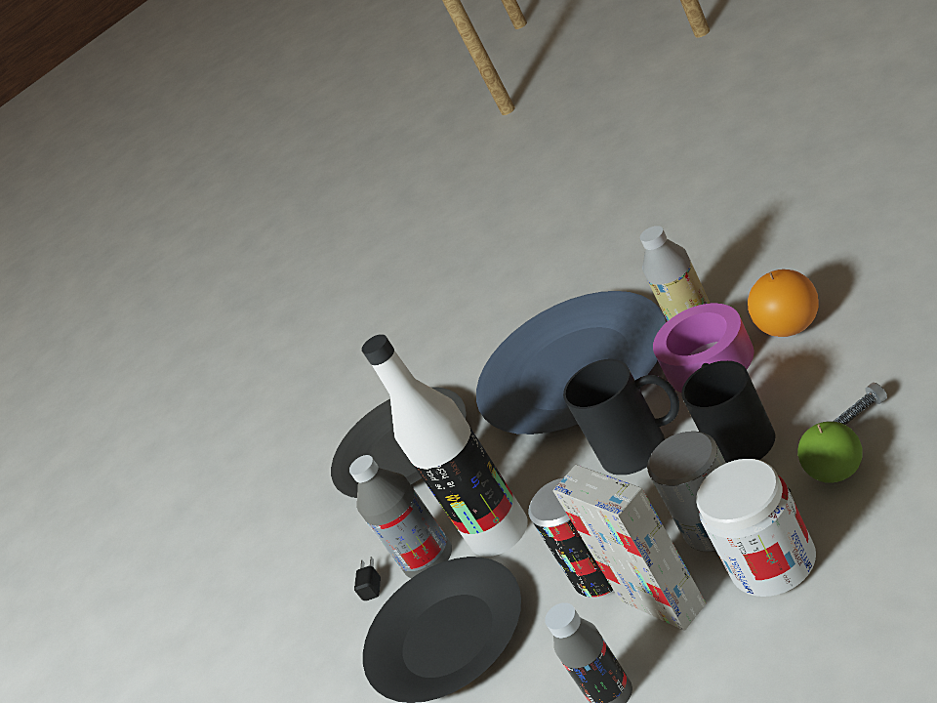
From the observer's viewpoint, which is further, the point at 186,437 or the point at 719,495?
the point at 186,437

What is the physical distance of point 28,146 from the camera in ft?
12.27

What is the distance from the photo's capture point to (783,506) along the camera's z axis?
117.1cm

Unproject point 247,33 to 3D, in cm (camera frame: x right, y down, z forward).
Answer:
(-62.7, -90.1, 357.1)

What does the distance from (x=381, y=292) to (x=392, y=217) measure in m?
0.24

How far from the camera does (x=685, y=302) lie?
5.123ft

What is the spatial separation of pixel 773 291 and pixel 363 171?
117.6 cm

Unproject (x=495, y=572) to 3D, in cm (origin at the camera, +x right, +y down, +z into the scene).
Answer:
(3.0, 24.6, 140.1)

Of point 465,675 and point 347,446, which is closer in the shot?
point 465,675

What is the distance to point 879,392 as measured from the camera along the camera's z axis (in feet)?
4.38

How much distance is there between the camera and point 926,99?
174.3 centimetres

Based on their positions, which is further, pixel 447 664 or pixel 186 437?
pixel 186 437

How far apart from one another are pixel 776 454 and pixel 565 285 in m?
0.53

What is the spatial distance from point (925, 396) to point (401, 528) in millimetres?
587

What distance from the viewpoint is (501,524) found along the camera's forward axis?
1426mm

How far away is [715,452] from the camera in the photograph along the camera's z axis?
1.25 meters

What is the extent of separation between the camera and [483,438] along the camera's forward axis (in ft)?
5.33

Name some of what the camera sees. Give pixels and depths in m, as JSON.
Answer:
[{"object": "bottle", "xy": [671, 273], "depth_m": 1.537}, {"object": "jar", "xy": [755, 527], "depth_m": 1.164}]
